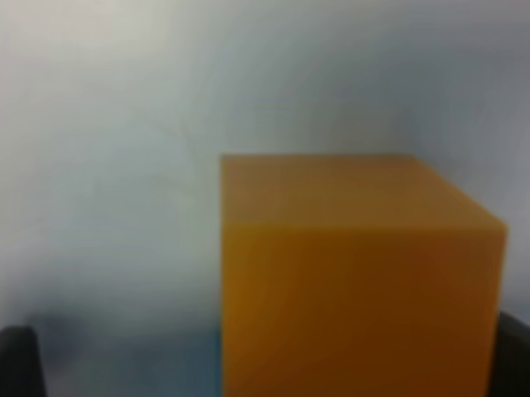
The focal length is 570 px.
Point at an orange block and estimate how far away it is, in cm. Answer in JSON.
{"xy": [353, 286], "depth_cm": 8.6}
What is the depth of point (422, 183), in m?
0.103
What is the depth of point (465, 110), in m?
0.118
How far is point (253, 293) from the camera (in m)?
0.086
